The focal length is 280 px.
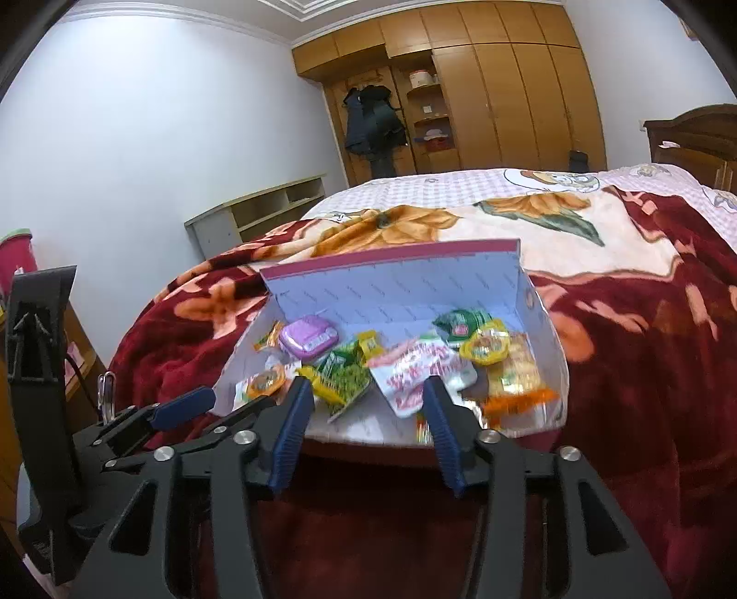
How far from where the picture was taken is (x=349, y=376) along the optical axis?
0.228m

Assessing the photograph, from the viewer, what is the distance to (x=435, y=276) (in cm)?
26.6

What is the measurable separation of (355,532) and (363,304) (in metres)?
0.226

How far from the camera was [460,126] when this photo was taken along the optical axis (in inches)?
86.02

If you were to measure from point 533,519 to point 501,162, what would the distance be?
9.429ft

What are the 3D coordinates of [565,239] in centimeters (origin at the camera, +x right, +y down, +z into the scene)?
(36.1, -13.0, 41.9)

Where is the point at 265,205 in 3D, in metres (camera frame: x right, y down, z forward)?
(-0.670, -0.675, 1.656)

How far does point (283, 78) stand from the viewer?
2073 millimetres

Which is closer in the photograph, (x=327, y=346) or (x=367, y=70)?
(x=327, y=346)

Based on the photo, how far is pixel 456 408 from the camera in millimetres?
94

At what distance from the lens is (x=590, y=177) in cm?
66.7

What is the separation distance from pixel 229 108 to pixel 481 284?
2296 mm

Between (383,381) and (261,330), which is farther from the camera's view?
(261,330)

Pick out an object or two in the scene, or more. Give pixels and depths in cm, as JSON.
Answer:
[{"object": "green packet", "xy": [459, 325], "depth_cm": 22.2}, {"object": "yellow jelly cup", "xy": [488, 346], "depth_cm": 19.3}]

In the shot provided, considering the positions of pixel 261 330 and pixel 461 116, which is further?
pixel 461 116

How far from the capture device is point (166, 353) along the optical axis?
0.340 meters

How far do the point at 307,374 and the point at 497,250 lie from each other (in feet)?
0.640

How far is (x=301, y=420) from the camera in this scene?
99mm
